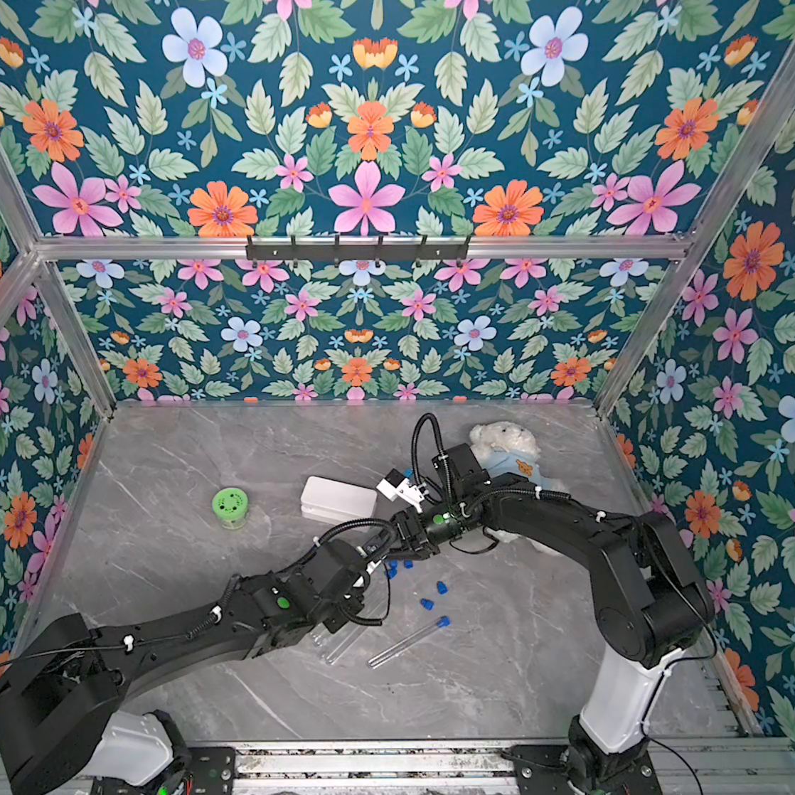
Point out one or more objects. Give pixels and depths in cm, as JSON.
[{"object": "green lidded small jar", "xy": [230, 505], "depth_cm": 99.3}, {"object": "black hook rail", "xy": [336, 249], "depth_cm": 93.8}]
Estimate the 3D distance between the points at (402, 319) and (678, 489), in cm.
64.5
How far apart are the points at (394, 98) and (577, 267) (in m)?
0.471
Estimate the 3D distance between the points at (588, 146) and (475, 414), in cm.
56.5
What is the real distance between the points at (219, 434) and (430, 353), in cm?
50.6
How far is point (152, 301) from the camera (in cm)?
105.0
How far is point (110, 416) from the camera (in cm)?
123.9
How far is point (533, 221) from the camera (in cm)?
93.2
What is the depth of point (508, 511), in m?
0.686
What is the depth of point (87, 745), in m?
0.438
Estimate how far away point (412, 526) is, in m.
0.788
